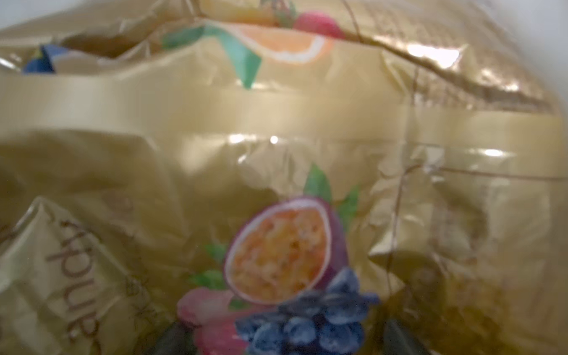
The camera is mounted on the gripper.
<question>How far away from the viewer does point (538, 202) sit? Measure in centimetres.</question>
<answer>7.5 centimetres</answer>
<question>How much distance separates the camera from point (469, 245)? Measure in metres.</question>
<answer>0.078 metres</answer>
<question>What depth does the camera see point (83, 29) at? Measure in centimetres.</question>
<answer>7.5 centimetres</answer>
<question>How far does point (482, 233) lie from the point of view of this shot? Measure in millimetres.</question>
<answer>77 millimetres</answer>
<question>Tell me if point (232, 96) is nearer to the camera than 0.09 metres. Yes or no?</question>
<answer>Yes</answer>
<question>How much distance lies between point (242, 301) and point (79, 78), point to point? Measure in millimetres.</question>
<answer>64 millimetres</answer>
